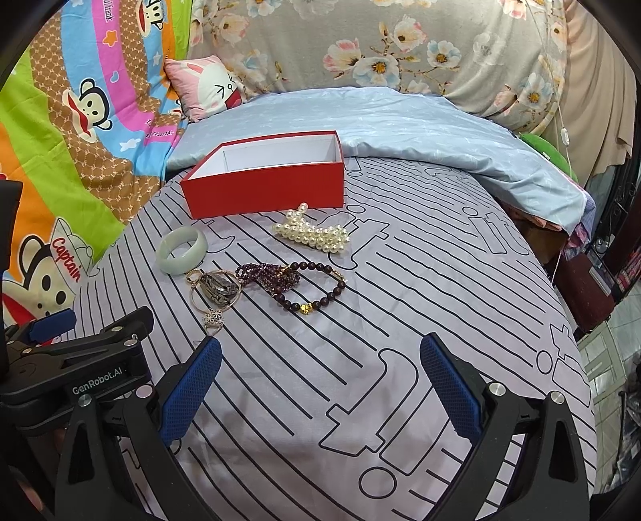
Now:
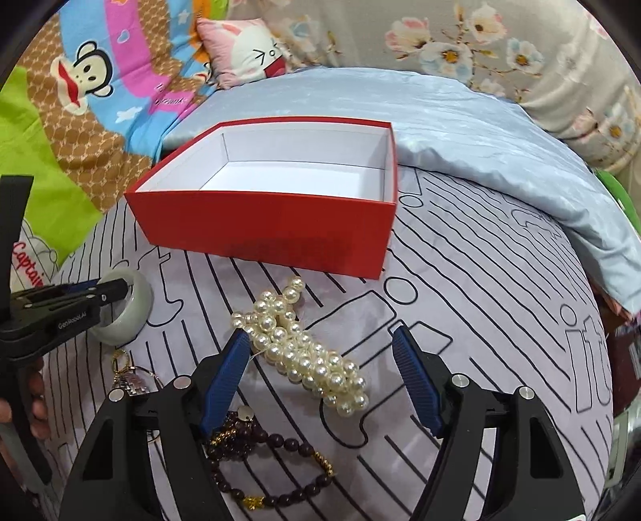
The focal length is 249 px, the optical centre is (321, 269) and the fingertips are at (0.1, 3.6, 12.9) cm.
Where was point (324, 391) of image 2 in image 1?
[328, 243]
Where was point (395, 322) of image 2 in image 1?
[356, 220]
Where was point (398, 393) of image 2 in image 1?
[366, 245]
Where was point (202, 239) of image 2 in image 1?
[238, 204]
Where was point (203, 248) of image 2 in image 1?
[236, 211]
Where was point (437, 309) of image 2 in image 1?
[378, 214]
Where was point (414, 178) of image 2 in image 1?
[355, 163]
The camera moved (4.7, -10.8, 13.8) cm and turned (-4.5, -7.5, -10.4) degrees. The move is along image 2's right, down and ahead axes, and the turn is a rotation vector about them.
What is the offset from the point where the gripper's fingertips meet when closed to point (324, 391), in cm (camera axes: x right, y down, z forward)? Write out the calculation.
Match in image 1: (328, 243)
Lens distortion: small
Corrected for the turn = (328, 243) rotated by (4.5, 7.5, 10.4) degrees = (368, 227)
Disparity in y = 227 - 391 = -164 px
Pixels from centre = 227 - 269 = -42 px
Depth = (focal length * move down - pixels from centre * move ahead) / disparity = (249 * (-10.8) - (-42) * 13.8) / (-164) = (-2689.2 - (-579.6)) / (-164) = -2109.6 / (-164) = 12.9 cm
Right of the camera: about 0.2 cm
Down from the camera: about 6.9 cm
From the fingertips = (right, down, depth) - fingertips = (0.2, 6.9, 12.9) - (0.1, 3.6, 12.9) = (0.1, 3.3, 0.0) cm
Would the fingertips close on that exact spot? no
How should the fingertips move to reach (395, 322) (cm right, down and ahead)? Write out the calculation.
Match in image 1: (356, 220)
Lens distortion: small
Corrected for the turn = (356, 220) rotated by (4.5, 7.5, 10.4) degrees = (401, 208)
Disparity in y = 208 - 322 = -114 px
Pixels from centre = 208 - 269 = -61 px
Depth = (focal length * move down - pixels from centre * move ahead) / disparity = (249 * (-10.8) - (-61) * 13.8) / (-114) = (-2689.2 - (-841.8)) / (-114) = -1847.4 / (-114) = 16.2 cm
Right of the camera: about 5.0 cm
Down from the camera: about 3.6 cm
From the fingertips = (right, down, depth) - fingertips = (5.0, 3.6, 16.2) - (0.1, 3.6, 12.9) = (4.9, 0.0, 3.3) cm
Would the fingertips close on that exact spot? no
